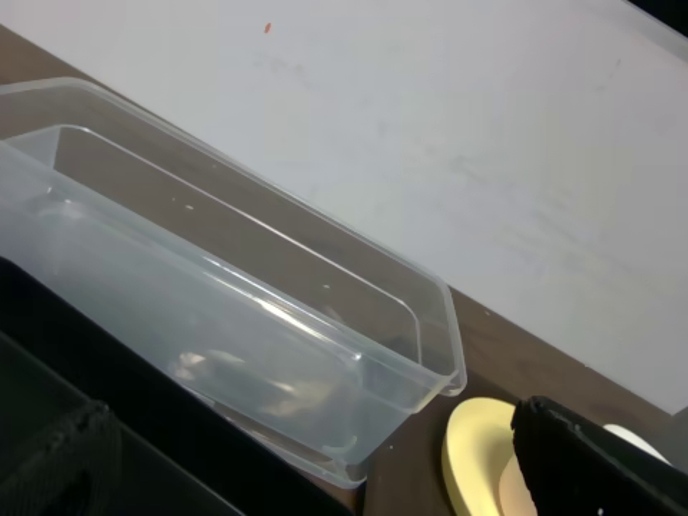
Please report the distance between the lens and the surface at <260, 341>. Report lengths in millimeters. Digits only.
264

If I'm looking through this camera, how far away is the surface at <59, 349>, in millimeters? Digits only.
252

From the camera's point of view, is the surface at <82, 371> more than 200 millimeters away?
Yes

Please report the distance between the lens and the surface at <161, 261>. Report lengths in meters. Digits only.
0.244

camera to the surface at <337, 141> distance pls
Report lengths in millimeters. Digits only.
570

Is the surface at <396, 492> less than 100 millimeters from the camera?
No

